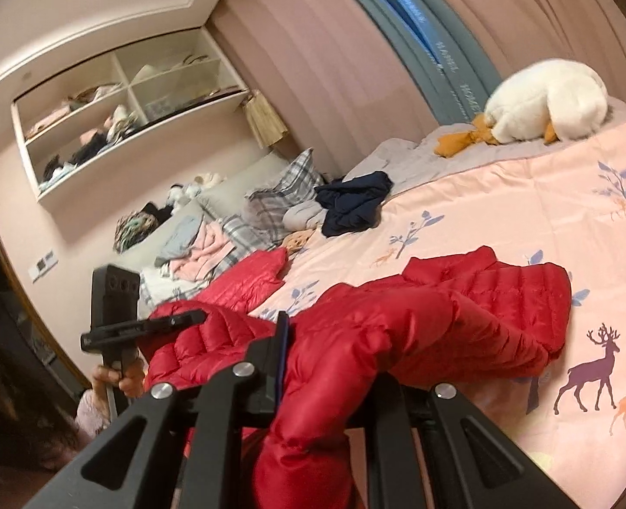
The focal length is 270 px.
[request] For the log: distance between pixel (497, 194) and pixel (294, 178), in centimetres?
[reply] Straight line: 115.4 centimetres.
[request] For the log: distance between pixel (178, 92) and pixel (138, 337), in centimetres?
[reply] Straight line: 187.7 centimetres.
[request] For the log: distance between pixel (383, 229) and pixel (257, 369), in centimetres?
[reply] Straight line: 81.3 centimetres.
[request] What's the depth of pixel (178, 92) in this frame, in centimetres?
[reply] Around 144.7 centimetres.
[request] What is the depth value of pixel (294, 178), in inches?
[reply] It's roughly 59.9 inches from the lens.
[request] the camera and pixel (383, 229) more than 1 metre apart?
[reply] nope
